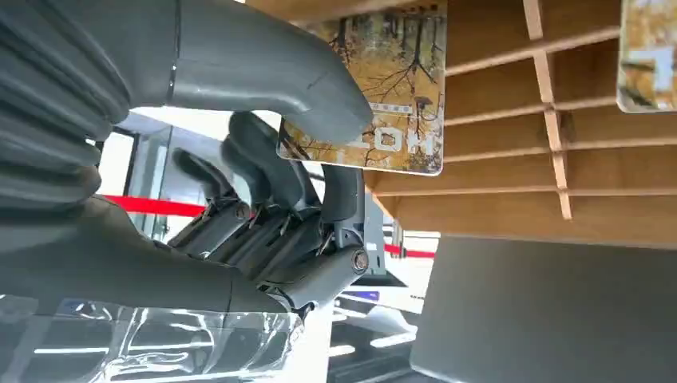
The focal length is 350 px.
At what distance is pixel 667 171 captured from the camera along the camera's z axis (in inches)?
5.45

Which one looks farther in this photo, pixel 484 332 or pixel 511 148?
pixel 484 332

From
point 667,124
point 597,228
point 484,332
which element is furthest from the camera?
point 484,332

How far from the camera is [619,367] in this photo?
0.638 feet

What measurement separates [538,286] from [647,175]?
0.121m

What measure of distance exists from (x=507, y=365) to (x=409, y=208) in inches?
4.81

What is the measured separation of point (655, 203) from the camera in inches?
6.22

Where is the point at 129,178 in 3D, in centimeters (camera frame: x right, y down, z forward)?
(-183.1, -13.9, 299.4)

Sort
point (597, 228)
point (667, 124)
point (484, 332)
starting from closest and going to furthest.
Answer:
point (667, 124) → point (597, 228) → point (484, 332)

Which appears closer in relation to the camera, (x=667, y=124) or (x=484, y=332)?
(x=667, y=124)

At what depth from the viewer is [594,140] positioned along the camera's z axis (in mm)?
134

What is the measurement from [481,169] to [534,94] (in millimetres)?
59

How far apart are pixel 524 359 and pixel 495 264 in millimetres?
67

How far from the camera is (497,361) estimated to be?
23.1cm

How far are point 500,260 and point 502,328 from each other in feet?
0.164

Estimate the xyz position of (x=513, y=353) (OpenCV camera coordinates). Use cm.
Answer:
(11.6, 10.6, 22.8)

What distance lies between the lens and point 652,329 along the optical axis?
194 millimetres

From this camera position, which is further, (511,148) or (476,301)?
(476,301)

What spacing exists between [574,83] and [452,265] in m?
0.187

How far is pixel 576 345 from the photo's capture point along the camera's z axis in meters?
0.210

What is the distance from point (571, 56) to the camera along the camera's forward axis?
126mm

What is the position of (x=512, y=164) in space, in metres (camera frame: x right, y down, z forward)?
(0.088, -0.015, 0.174)

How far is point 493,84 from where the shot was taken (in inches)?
5.65
